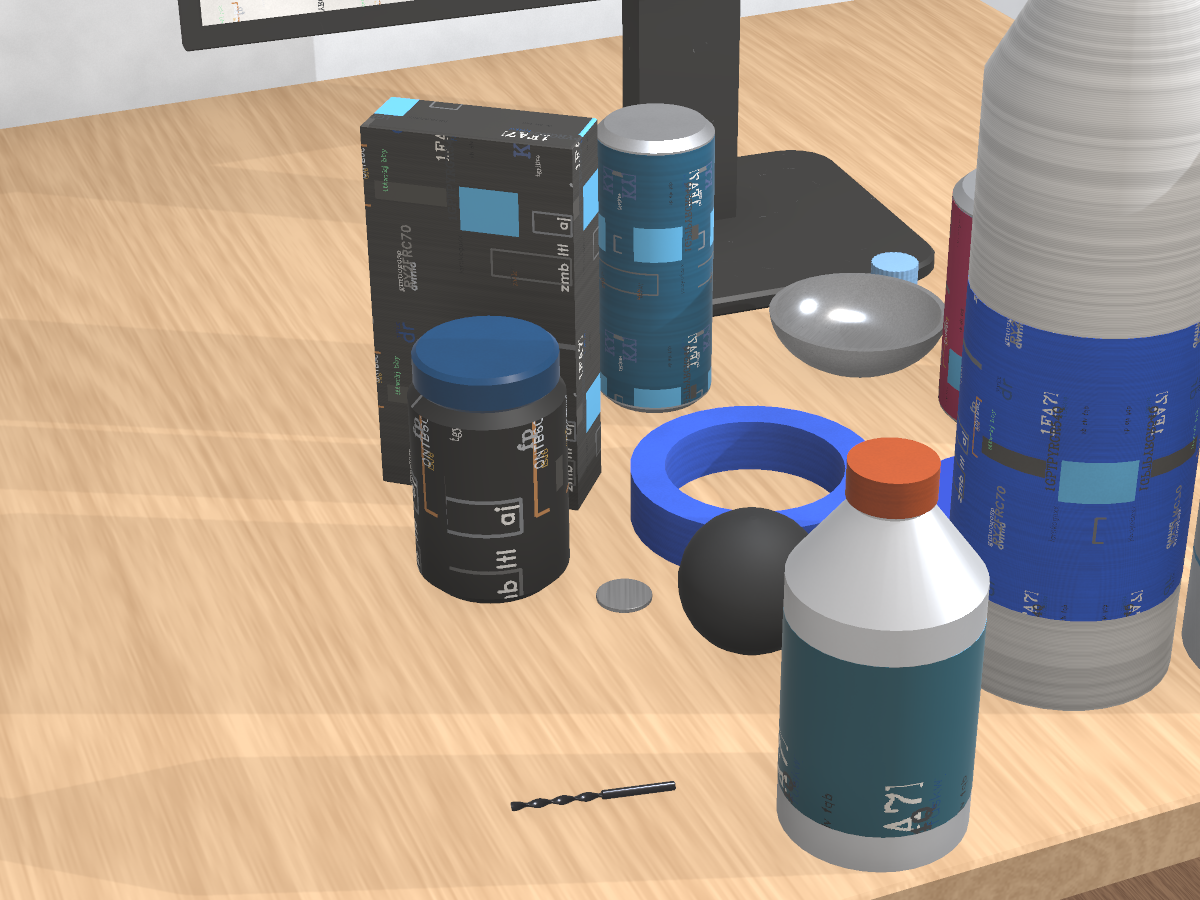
1. Work out how far the bowl at (857, 323) is from the camera's viewpoint. Tell me briefly.
112.4 centimetres, roughly.
2. Need the closer of the ball at (739, 579) and the bottle at (881, 670) to the camera. Answer in a sentence.
Pretty sure it's the bottle.
3. How much farther than the spot at pixel (1111, 620) is the spot at pixel (880, 215) from the camera? Tell me briefly.
39.1 centimetres.
